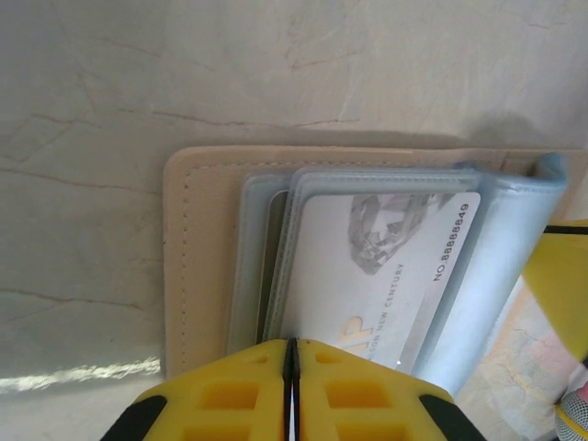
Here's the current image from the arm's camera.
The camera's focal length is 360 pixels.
How far into the scene is point (401, 210), counting from the camera (inches)? ~3.6 in
Work out how far point (330, 209) is from point (85, 266). I need it in inches. ~2.0 in
Depth estimate for point (85, 266), please. I need it in inches. ~2.7 in
Going by depth from the camera, is point (86, 374) the nearer one relative to point (528, 269)? Yes
What depth does the camera see point (510, 277) at (inches)? ~5.2 in
Distance between point (528, 269) and point (86, 374) please
I need it in inches. ~5.6 in
Can you tell how far point (330, 209) is from the camera (inches)? ~3.2 in
